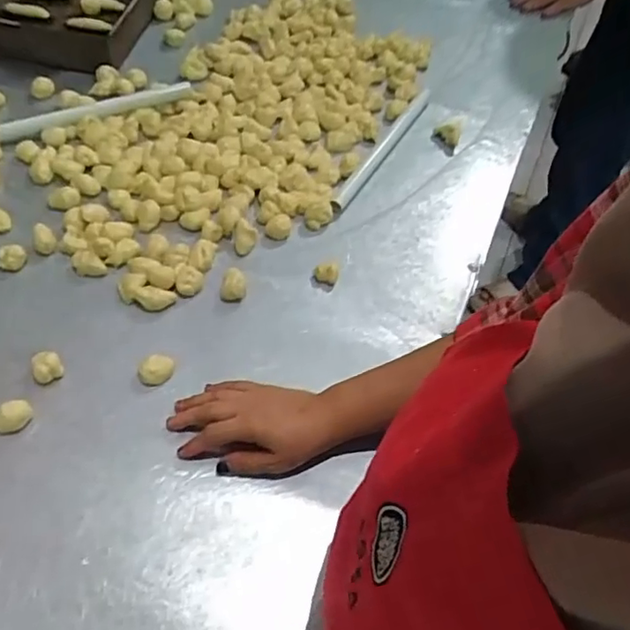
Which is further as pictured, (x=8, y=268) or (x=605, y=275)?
(x=8, y=268)

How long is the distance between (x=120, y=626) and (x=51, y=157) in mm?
569

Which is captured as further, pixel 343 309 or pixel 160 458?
pixel 343 309

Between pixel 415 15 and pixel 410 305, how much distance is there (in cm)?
65.8

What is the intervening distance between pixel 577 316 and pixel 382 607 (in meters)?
0.150

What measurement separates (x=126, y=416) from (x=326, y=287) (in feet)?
0.860

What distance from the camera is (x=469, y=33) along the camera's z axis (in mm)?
1050

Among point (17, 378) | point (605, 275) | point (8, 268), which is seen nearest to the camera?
point (605, 275)

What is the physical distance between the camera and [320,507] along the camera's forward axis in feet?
1.758

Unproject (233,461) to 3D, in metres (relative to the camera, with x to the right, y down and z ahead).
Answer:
(-0.075, 0.135, 0.543)

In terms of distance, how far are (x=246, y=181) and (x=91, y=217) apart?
194 millimetres

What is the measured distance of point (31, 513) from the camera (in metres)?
0.522

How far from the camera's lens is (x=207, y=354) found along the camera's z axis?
2.030 feet

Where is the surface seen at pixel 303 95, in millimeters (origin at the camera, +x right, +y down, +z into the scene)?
(-18, -327, 878)

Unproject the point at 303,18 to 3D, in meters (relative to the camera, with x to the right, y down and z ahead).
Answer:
(-0.019, -0.508, 1.010)

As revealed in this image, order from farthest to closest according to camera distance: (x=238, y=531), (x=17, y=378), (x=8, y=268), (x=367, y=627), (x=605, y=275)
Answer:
1. (x=8, y=268)
2. (x=17, y=378)
3. (x=238, y=531)
4. (x=367, y=627)
5. (x=605, y=275)

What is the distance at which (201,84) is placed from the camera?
886 mm

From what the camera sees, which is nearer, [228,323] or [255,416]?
[255,416]

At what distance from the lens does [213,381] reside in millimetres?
599

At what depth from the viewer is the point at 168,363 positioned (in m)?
0.604

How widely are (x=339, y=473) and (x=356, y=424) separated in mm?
53

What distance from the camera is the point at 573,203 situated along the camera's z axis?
62.68 inches

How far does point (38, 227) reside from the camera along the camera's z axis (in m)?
0.689
